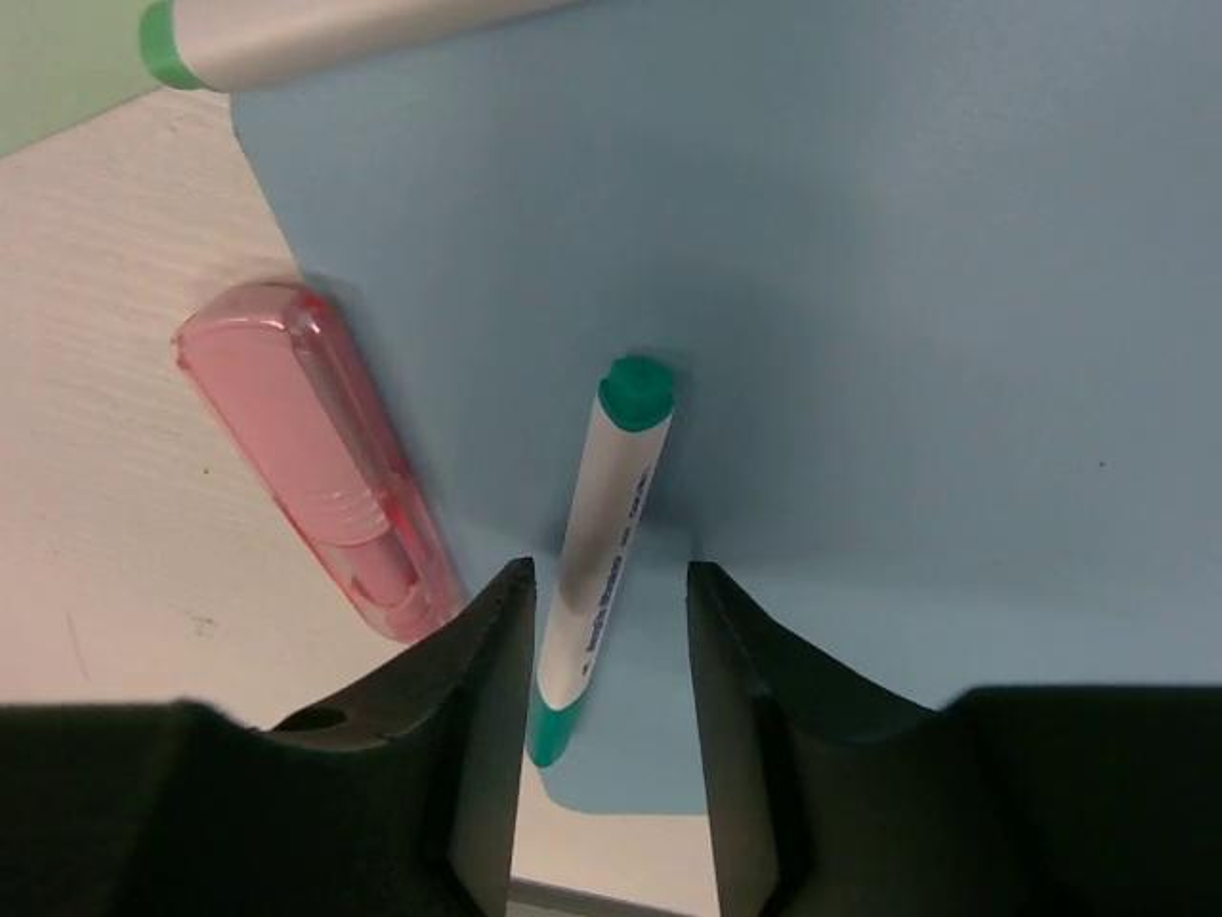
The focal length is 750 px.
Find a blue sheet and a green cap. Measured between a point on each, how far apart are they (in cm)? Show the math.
Blue sheet: at (909, 234), depth ≈ 10.9 cm
Green cap: at (638, 386), depth ≈ 12.1 cm
Offset in the image plane ≈ 4.4 cm
Depth offset = 12.1 − 10.9 = 1.2 cm
Straight-line distance = √(offset in the image plane² + depth offset²) = √(4.4² + 1.2²) = 4.6 cm
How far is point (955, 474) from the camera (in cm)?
13.6
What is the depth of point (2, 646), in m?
0.203
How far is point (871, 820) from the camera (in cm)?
5.0
